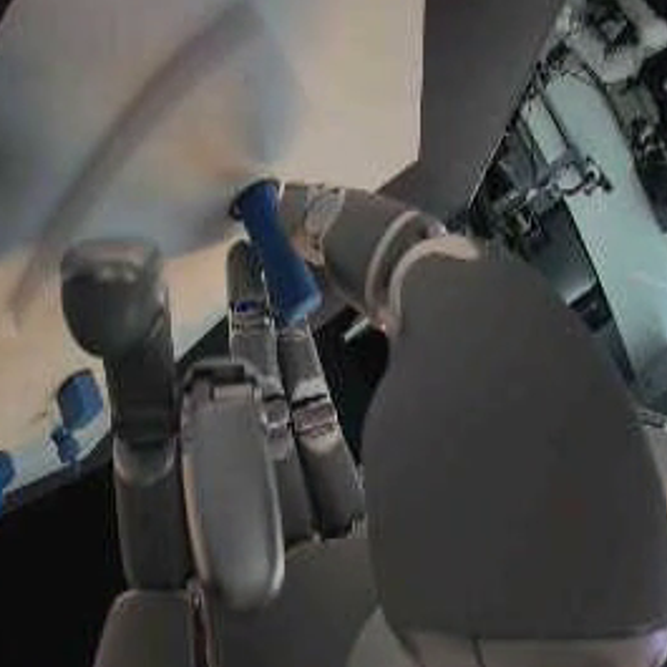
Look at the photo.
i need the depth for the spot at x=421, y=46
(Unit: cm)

around 11.2 centimeters

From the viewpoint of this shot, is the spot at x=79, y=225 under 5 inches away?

yes

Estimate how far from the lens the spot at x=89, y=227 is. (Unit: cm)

around 8.2 centimeters

